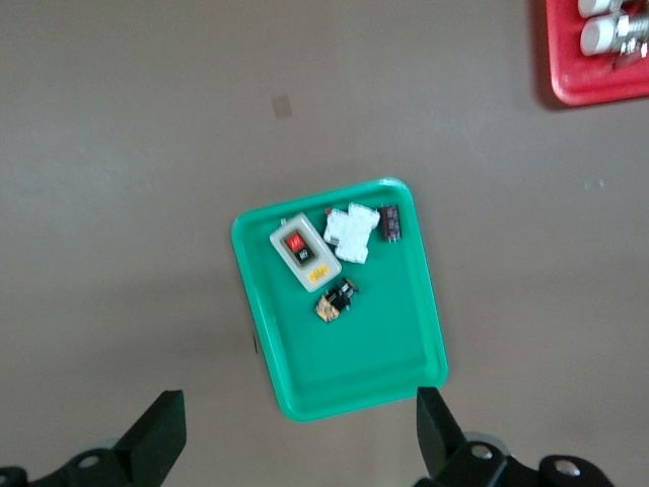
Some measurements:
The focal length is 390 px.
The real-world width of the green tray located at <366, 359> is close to 26 cm.
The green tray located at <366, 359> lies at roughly 61 cm from the camera.
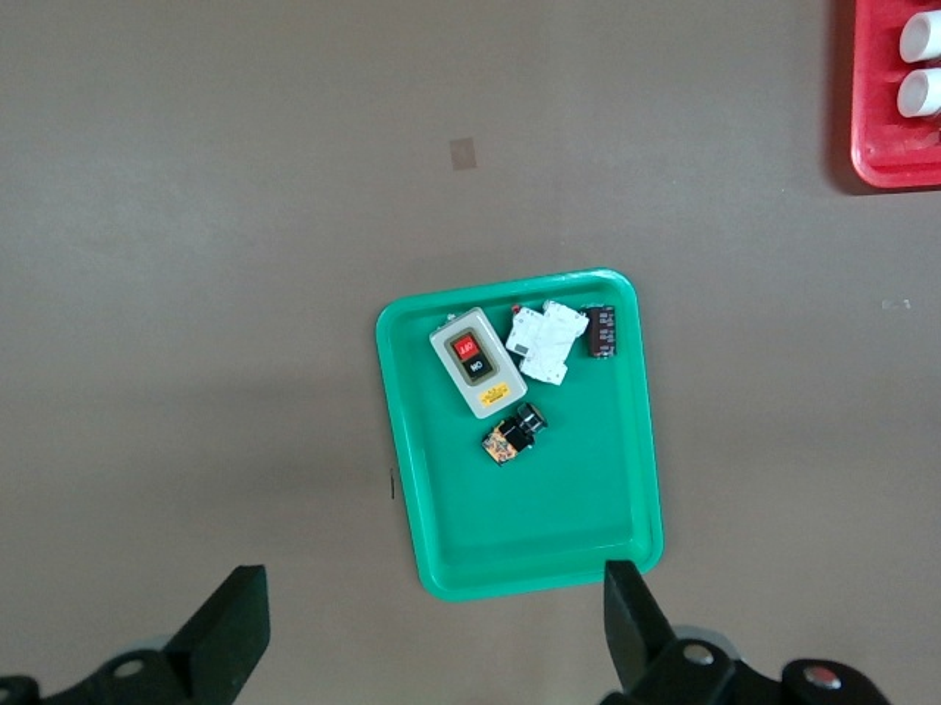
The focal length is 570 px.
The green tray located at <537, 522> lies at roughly 62 cm from the camera.
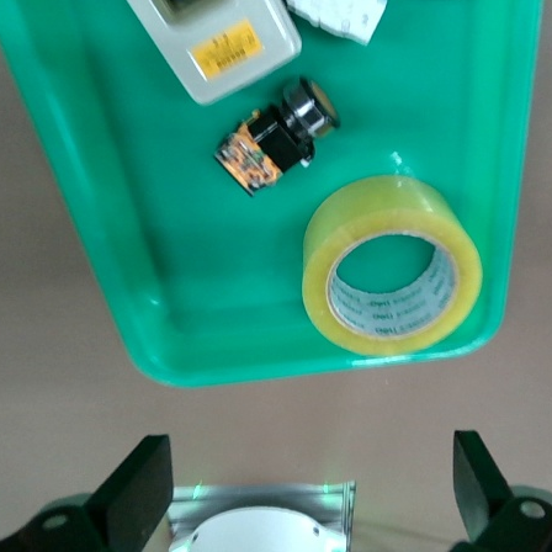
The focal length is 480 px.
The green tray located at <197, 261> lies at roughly 32 cm from the camera.
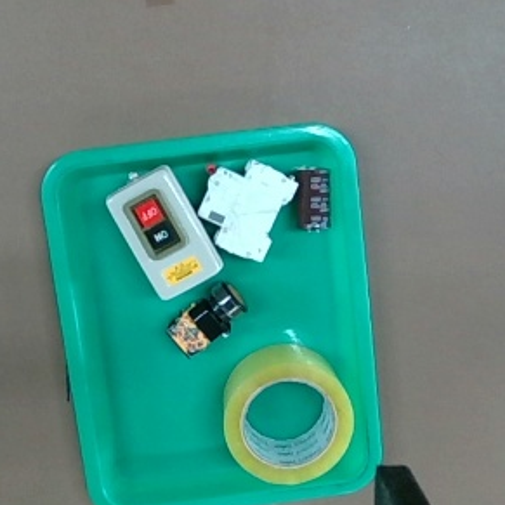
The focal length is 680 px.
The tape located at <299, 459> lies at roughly 59 cm from the camera.
